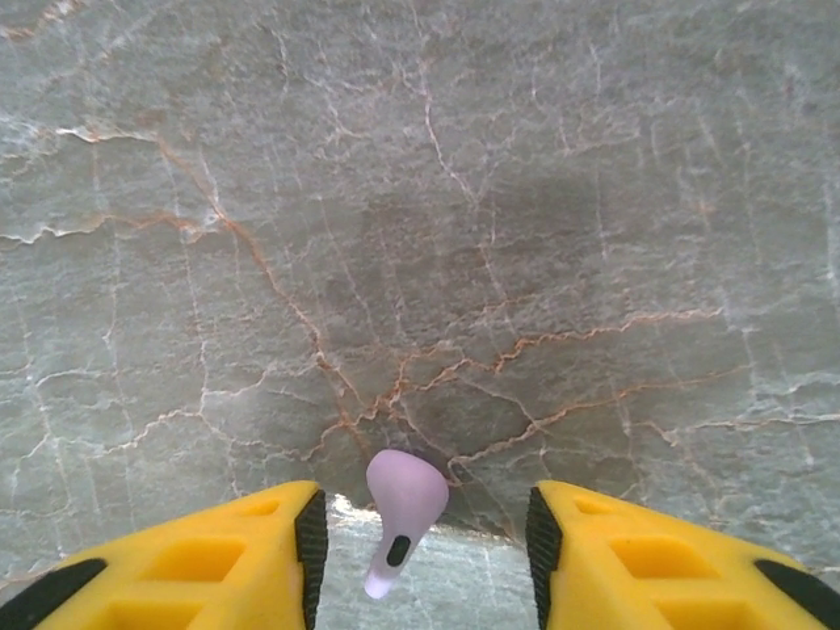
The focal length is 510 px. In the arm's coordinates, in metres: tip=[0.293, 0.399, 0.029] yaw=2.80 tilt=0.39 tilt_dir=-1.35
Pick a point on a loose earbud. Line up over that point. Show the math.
Loose earbud: at (402, 505)
Going straight down, the gripper lands at: (432, 491)
Offset right in the picture ≈ -0.004 m
Offset up in the picture ≈ -0.003 m
Picture right, in the arm's axes = (cos(yaw), sin(yaw)) = (cos(2.80), sin(2.80)) = (-0.942, 0.335)
Picture up, in the arm's axes = (-sin(yaw), cos(yaw)) = (-0.335, -0.942)
Move = offset right · picture right + offset up · picture up = -0.004 · (-0.942, 0.335) + (-0.003) · (-0.335, -0.942) = (0.005, 0.001) m
Goal = tip + move = (0.293, 0.399) + (0.005, 0.001) = (0.298, 0.400) m
Length of the move = √(0.005² + 0.001²) = 0.005 m
Lined up to begin with (within 0.02 m)? 0.005 < 0.02, so yes
